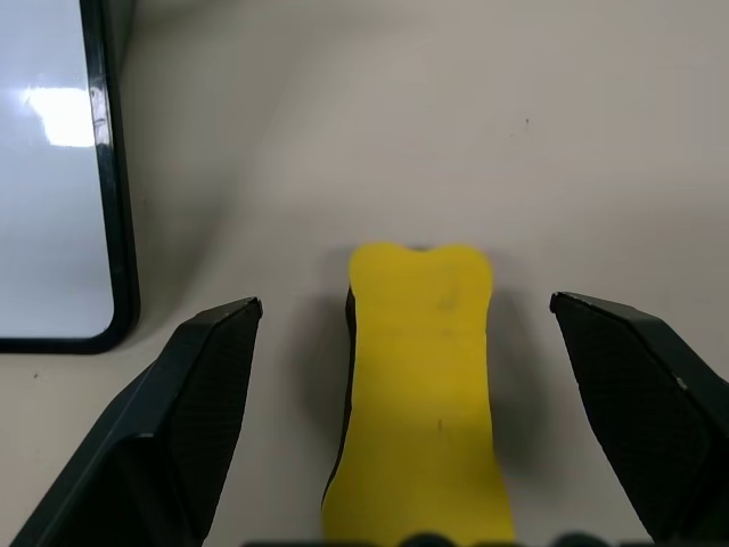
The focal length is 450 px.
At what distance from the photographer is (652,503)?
0.069 m

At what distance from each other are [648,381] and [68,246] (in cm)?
12.6

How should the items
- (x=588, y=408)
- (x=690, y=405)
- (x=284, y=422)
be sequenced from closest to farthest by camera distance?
(x=690, y=405) < (x=588, y=408) < (x=284, y=422)

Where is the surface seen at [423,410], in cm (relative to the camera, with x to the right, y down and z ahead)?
(1.4, 3.0, 9.9)

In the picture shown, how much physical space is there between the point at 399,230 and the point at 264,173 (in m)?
0.043

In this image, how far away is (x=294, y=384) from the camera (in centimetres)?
11.5

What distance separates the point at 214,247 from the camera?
0.420 ft

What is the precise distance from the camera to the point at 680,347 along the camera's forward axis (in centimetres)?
7.1

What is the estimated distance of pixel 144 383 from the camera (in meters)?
0.065

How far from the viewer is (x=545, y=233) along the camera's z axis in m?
0.131

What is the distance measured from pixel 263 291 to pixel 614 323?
0.085m

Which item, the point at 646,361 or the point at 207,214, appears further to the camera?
the point at 207,214

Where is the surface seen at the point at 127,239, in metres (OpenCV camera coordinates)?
(-0.057, -0.008, 0.110)

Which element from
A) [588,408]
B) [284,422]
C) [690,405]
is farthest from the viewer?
[284,422]

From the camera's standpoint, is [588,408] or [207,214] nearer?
[588,408]

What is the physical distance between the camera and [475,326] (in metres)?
0.108

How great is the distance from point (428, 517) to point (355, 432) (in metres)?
0.022

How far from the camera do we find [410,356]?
0.342 ft

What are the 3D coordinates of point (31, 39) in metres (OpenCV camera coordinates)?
(-0.077, -0.055, 0.104)

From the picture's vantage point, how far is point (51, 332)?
4.51 inches

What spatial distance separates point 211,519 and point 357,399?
38 mm

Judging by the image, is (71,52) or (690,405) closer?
(690,405)
